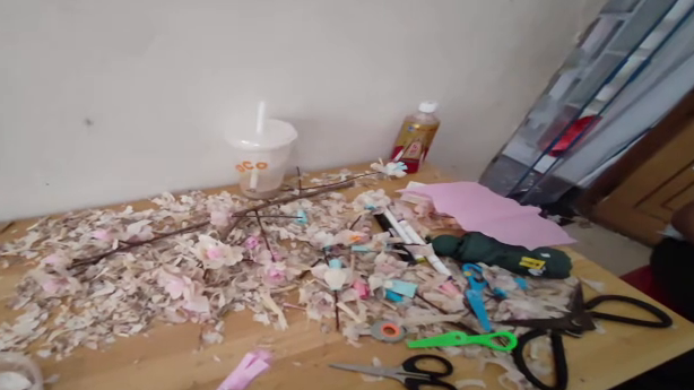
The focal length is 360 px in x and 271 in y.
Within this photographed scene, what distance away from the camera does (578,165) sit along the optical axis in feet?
6.061

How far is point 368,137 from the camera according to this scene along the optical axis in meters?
0.752

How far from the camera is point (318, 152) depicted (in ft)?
2.370

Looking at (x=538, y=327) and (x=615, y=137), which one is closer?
(x=538, y=327)

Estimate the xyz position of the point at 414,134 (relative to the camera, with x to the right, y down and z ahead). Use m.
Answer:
(0.112, -0.144, 0.716)

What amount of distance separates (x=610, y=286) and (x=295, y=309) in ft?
1.493

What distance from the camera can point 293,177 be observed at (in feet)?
2.334

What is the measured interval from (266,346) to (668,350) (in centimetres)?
48.5

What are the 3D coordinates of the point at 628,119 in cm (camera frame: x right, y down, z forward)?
(103.2, -36.6, 167.2)

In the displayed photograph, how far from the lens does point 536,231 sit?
0.653 m

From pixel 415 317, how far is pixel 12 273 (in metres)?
0.551

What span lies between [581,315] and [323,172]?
49.4cm

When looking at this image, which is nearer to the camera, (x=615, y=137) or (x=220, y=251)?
(x=220, y=251)

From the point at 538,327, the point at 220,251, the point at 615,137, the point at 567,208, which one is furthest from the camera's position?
the point at 567,208

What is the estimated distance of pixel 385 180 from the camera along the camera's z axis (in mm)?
747

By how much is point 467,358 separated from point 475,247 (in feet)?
0.654

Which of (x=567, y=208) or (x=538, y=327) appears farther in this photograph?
(x=567, y=208)

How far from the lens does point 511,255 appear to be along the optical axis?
54.7 centimetres

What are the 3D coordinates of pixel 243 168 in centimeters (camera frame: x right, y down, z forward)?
(-17.1, -5.6, 56.5)

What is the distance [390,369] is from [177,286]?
27.1cm

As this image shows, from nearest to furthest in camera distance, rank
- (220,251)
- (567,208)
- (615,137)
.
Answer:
(220,251) → (615,137) → (567,208)

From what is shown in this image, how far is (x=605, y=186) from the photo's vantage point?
73.36 inches

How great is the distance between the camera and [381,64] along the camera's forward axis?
658 mm
